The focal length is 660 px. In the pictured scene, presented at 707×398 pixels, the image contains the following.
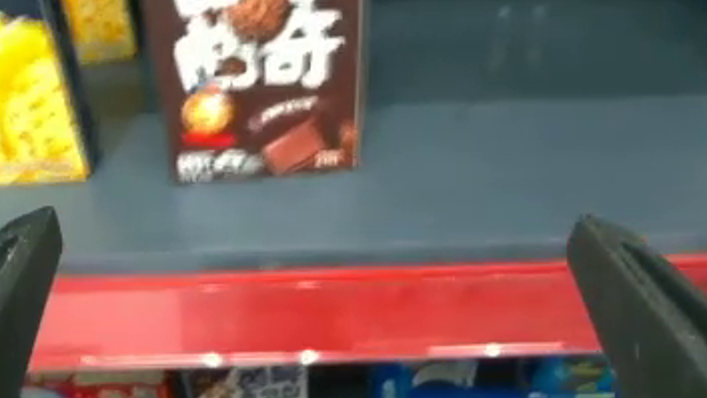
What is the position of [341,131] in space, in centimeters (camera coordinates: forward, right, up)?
(30.8, -0.6, 3.0)

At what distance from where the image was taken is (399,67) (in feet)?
1.36

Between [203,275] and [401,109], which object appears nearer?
[203,275]

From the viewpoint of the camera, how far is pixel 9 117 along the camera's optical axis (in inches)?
11.01

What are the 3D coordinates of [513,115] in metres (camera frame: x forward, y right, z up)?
(0.371, 0.082, 0.043)

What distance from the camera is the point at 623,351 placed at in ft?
0.37

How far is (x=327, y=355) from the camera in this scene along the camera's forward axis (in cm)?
27.1

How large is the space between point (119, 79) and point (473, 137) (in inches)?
8.12

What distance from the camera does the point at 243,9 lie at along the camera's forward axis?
0.873ft

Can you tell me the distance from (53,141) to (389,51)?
0.22 metres

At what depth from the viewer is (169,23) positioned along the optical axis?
26.3 centimetres

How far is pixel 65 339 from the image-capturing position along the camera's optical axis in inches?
10.17

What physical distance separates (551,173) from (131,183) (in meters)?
0.20

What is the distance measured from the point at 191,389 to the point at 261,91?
0.32 m

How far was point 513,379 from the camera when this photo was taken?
66.3cm

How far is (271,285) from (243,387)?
0.30m

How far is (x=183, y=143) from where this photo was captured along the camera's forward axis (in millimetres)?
294

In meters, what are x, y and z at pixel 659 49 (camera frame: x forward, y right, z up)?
(0.441, 0.181, 0.088)

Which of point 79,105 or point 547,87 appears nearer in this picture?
point 79,105

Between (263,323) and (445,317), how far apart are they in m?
0.07

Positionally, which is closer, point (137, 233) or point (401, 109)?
point (137, 233)
